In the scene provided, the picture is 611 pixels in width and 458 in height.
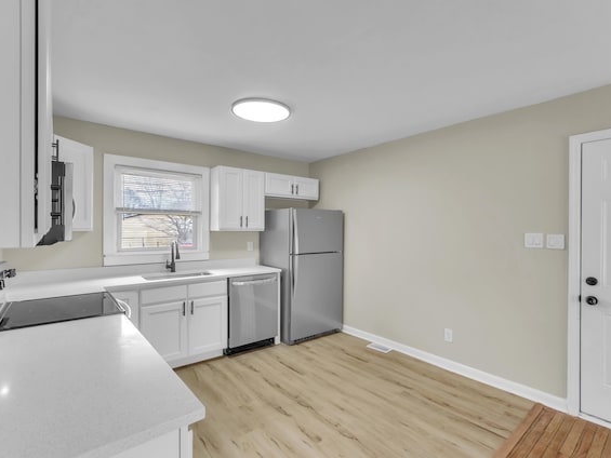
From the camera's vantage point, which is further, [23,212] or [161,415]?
[161,415]

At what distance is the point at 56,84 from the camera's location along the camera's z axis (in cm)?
218

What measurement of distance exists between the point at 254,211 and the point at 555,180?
298cm

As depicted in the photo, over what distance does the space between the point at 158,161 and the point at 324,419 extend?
297 cm

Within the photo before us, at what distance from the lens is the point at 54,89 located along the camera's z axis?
2.25 metres

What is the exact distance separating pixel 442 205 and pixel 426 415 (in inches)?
74.6

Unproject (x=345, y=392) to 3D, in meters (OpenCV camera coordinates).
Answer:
(0.34, 1.40, 2.62)

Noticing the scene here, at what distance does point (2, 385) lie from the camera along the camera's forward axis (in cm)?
100

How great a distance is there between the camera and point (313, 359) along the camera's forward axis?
327 centimetres

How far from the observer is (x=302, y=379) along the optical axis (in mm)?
2836

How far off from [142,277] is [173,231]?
670mm

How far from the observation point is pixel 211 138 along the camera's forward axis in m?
3.50

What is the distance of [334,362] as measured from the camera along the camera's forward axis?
10.5 feet

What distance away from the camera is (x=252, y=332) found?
3446 millimetres

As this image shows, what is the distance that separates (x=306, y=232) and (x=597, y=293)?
8.68 feet

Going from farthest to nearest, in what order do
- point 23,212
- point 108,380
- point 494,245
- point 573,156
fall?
point 494,245 > point 573,156 > point 108,380 > point 23,212

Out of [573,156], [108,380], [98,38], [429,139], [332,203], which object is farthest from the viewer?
[332,203]

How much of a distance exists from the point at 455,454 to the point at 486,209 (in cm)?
195

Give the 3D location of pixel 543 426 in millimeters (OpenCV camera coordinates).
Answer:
(1687, 1400, 2177)

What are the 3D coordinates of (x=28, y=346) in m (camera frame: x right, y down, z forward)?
(-1.19, 0.51, 1.33)

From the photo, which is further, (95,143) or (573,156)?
(95,143)

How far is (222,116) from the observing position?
279cm

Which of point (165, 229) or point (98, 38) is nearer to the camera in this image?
point (98, 38)
